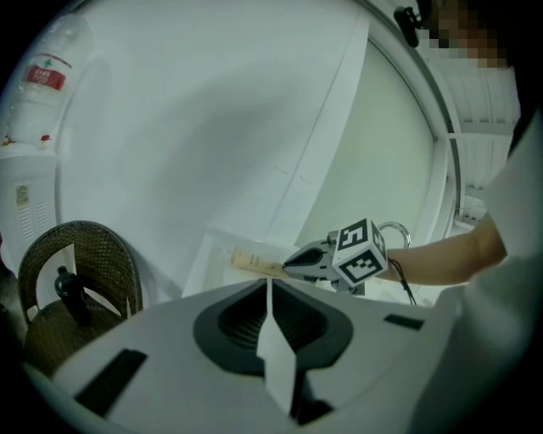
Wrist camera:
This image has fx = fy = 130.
Q1. What is the Euclidean distance between the spot at pixel (291,205) and the tan paper toothbrush packet near (252,261) (centimeters)?
A1. 18.1

Q2. Work out how far the tan paper toothbrush packet near (252,261) is from the camera's viewpoint. (in centimeters)
A2. 26.8

Q3. i need the depth for the spot at pixel (251,141)
(in centimeters)
A3. 28.3

Q4. What distance is the spot at pixel (312,200) from the camera at (centimeters)?
A4. 36.0

Q5. If I'm looking through this camera, how far away is the spot at pixel (158,204) (centimeters)?
A5. 26.9

Q6. Where along the depth axis is the spot at pixel (264,242), counting from the camera (centimeters)?
A6. 35.0

Q7. Straight-line distance, the spot at pixel (158,204) to the spot at pixel (245,241) (centimeters)?
A7. 25.4

Q8. Distance from camera to the spot at pixel (245,241): does it exceed 60 cm?
A8. no

